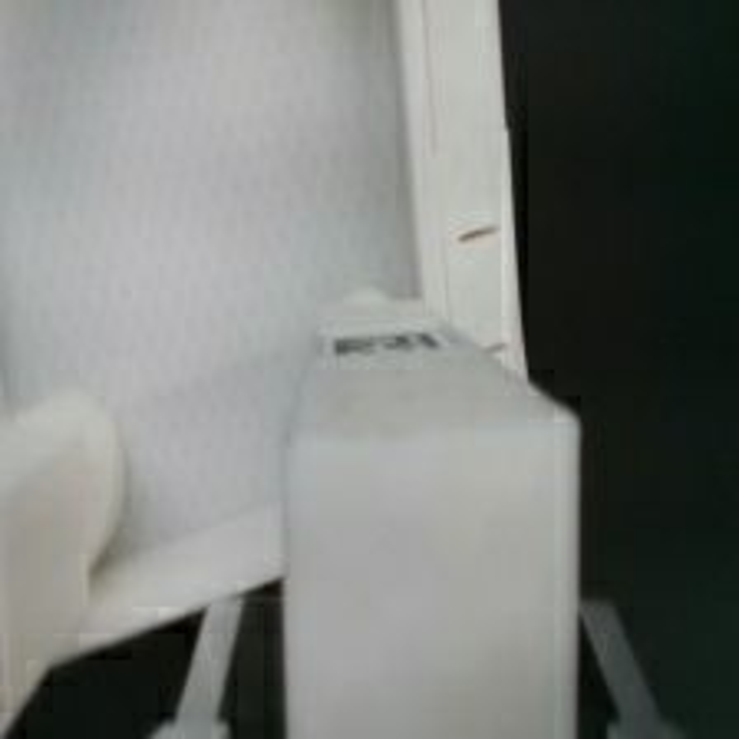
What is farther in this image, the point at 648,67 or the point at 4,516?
the point at 648,67

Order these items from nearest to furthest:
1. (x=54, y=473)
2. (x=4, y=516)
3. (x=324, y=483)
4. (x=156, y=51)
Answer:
(x=324, y=483) → (x=4, y=516) → (x=54, y=473) → (x=156, y=51)

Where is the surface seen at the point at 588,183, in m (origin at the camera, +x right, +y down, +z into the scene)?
(0.074, -0.035, 0.181)

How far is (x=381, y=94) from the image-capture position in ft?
0.58

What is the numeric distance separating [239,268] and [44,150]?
6.7 cm

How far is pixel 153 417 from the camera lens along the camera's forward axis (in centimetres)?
18.2

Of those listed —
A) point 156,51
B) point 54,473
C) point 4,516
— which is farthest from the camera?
point 156,51

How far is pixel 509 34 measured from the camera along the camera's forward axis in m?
0.18

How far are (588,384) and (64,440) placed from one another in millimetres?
171

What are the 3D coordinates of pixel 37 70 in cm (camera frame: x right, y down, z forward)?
(-11.0, -5.4, 17.1)

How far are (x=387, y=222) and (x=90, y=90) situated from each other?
101mm

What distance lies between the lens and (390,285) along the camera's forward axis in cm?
18.1

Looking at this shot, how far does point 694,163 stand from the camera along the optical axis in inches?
7.15

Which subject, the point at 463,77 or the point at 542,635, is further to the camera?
the point at 463,77

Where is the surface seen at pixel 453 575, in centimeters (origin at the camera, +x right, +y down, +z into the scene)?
(1.1, 1.6, 7.1)

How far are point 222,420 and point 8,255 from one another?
0.253 ft

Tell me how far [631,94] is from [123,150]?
0.564ft

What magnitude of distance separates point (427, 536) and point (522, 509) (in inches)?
0.52

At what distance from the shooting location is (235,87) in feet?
0.57

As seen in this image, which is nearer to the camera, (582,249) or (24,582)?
(24,582)

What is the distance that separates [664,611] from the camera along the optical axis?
19.4 cm

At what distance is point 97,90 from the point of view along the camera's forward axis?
172 mm

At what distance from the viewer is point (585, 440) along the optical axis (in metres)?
0.19
